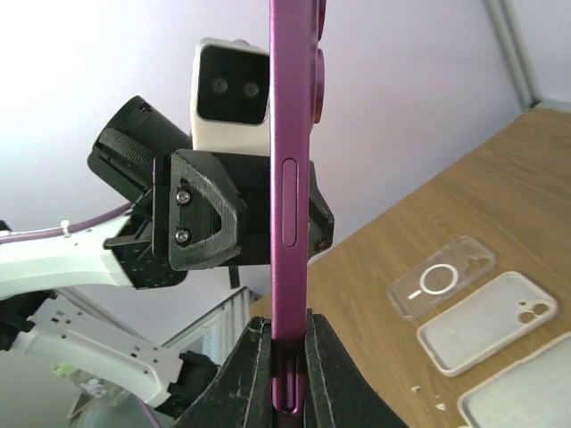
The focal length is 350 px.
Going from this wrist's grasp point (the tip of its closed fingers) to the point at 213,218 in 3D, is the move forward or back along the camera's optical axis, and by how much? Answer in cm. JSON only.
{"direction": "forward", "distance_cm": 9.0}

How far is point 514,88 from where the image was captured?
27.31 inches

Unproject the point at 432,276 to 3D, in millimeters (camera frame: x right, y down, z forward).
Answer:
(219, 93, 525)

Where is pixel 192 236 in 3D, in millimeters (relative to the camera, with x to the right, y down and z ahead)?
(-50, 11, 185)

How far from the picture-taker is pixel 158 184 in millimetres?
201

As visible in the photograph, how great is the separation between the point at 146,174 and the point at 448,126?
642 mm

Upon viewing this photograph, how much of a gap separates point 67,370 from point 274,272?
887mm

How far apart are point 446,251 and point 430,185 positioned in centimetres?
18.5

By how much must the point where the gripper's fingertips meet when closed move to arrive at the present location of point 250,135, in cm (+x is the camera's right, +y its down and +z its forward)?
(-2.3, -8.1, 11.5)

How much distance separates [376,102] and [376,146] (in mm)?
86

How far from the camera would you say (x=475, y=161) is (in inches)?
25.58

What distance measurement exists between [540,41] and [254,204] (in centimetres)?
66.8

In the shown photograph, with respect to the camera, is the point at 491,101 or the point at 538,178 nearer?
the point at 538,178

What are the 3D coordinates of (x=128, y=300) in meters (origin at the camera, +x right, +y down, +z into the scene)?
(-0.363, 0.194, 0.794)

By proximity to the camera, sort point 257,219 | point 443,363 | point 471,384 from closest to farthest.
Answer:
point 257,219, point 471,384, point 443,363

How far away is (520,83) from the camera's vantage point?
2.218 feet

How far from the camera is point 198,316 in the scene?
84.5 cm

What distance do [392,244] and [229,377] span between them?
0.603m

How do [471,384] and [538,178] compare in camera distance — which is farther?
[538,178]

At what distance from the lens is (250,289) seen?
81.9cm

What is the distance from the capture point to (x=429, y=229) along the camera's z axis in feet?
1.966

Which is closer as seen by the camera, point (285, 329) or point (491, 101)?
point (285, 329)

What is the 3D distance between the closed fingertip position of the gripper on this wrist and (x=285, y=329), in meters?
0.020

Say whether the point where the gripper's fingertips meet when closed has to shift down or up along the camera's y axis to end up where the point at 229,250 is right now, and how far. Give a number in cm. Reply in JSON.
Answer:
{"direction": "up", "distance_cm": 1.9}

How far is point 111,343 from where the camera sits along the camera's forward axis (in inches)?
17.52

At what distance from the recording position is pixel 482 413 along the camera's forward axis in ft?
1.181

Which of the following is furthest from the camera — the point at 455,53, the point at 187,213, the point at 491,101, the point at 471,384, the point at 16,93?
the point at 491,101
